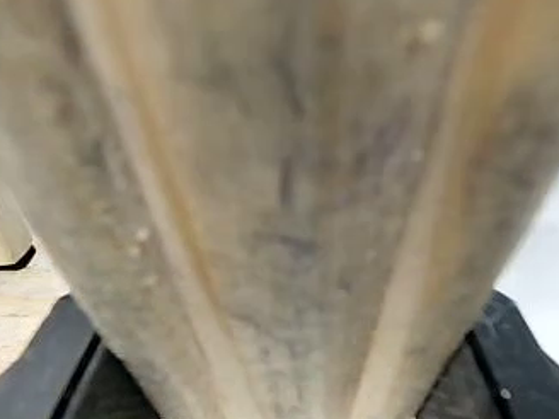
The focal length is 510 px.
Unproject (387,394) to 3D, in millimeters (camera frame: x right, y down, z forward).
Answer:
(15, 25, 68)

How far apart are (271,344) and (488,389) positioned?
2.6 cm

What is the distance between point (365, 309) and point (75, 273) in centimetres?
3.1

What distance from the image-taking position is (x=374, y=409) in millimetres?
70

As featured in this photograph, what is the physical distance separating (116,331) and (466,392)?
0.141 ft

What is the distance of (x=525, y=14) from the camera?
0.04 m

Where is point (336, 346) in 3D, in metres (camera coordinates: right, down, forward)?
(0.007, 0.016, 0.058)

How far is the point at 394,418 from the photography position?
7.4 centimetres

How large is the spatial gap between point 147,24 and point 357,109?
15mm

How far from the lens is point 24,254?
0.21 m

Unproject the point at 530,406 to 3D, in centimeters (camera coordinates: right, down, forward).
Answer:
(2.8, 2.2, 5.5)

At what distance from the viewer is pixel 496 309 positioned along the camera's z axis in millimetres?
67

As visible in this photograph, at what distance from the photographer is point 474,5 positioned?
0.04 m

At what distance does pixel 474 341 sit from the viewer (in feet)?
0.20

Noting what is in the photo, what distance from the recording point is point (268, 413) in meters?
0.07

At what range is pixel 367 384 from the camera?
0.214 ft
